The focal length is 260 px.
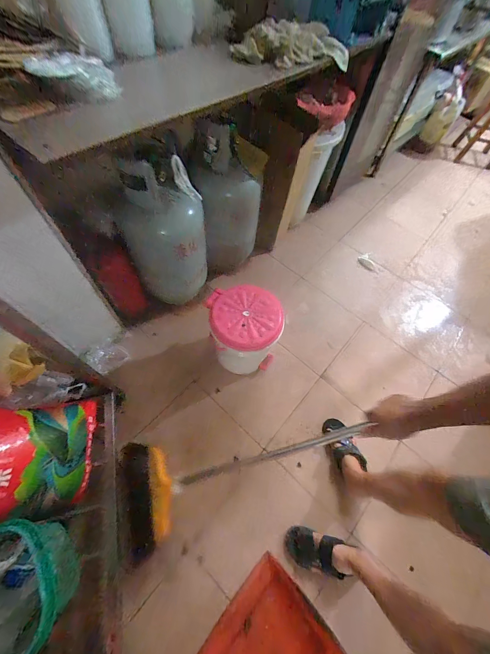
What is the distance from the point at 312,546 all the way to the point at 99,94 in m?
1.440

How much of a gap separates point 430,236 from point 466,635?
6.166 ft

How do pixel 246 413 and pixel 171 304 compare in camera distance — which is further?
pixel 171 304

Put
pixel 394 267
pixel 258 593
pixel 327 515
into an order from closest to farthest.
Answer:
1. pixel 258 593
2. pixel 327 515
3. pixel 394 267

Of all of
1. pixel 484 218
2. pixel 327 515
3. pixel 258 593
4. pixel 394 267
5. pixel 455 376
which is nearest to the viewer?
pixel 258 593

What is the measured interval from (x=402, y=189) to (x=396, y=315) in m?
1.337

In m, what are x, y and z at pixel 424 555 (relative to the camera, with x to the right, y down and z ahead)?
(0.623, 0.792, 0.908)

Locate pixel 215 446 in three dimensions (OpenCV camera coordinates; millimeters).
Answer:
(-115, 469, 1029)

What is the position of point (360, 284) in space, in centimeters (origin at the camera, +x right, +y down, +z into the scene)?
(63.9, -23.5, 144.1)

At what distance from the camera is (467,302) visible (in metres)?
1.471

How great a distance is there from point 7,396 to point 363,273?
1.606m

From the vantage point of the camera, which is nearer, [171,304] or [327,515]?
[327,515]

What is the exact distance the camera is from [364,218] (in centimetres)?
178.3

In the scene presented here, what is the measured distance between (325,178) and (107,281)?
1.318 metres

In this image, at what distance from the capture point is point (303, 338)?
1.292 m

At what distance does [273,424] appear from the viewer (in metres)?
1.084

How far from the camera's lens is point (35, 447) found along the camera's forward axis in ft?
2.285

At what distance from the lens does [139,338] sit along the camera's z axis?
1.206 metres

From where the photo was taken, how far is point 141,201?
0.871 meters

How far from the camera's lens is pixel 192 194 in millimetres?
946

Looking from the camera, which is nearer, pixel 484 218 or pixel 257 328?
pixel 257 328

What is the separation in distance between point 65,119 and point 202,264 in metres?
0.643

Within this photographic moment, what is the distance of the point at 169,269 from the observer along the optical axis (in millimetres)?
1165
